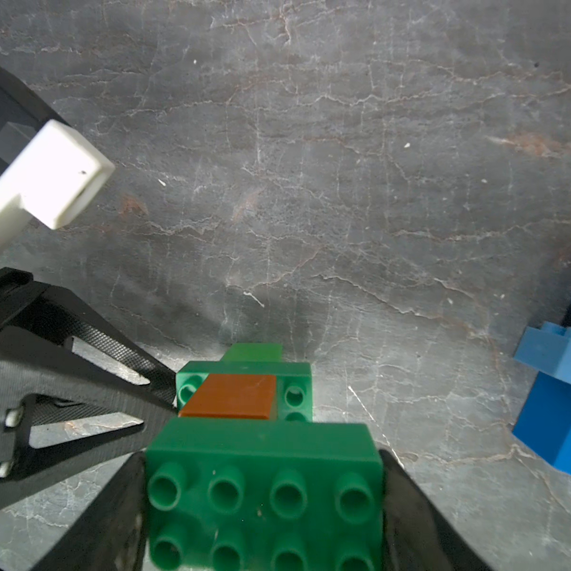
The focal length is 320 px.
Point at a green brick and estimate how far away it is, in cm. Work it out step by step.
Position in the image: (265, 494)
Endpoints: (148, 493), (381, 496)
Size in pixels = sqrt((381 - 148)^2 + (496 - 493)^2) = 233 px
Actual size: about 6.0 cm
Depth = focal length * actual size / size in pixels = 320 * 6.0 / 233 = 8.2 cm
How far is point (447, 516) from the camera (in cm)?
19.4
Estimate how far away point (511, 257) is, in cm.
18.1
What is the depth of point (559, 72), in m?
0.17
